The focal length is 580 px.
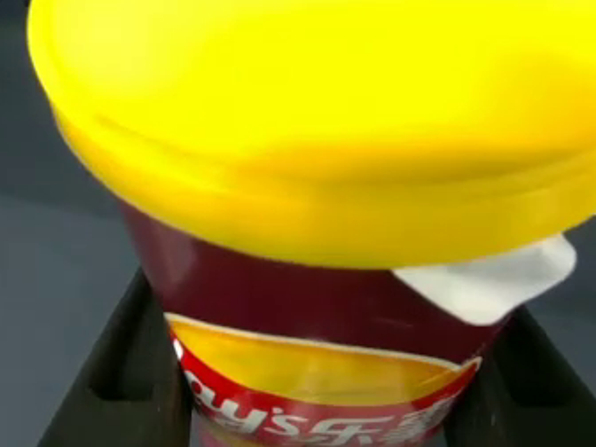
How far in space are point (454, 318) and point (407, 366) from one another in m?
0.011

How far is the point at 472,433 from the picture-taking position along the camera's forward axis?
0.291 feet

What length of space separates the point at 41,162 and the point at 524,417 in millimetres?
305

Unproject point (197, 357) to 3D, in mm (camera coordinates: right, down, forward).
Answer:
(-14, 18, 78)

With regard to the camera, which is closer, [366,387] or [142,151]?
[142,151]

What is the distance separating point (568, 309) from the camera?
29.2 centimetres

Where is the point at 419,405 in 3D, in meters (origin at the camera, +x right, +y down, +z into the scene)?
(0.017, 0.025, 0.081)

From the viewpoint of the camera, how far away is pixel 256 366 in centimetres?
7.3

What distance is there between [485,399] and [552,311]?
22.7cm

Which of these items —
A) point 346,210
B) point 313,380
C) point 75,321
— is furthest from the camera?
point 75,321

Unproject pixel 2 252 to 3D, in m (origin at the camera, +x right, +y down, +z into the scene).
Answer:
(-0.147, 0.015, 0.282)

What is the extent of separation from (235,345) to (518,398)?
4.4 centimetres

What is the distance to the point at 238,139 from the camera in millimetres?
50

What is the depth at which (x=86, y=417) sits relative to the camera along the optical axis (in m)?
0.075

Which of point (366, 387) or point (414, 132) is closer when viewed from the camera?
point (414, 132)

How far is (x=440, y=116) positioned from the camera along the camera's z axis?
0.172 ft

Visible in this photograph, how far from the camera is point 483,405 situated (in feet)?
0.279

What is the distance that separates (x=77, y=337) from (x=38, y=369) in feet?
0.069

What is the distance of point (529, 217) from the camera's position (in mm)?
53

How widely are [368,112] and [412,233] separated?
0.037ft

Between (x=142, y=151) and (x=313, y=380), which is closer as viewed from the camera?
(x=142, y=151)

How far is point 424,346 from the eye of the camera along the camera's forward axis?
6.9cm

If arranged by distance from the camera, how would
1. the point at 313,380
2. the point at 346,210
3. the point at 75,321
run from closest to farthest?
the point at 346,210, the point at 313,380, the point at 75,321
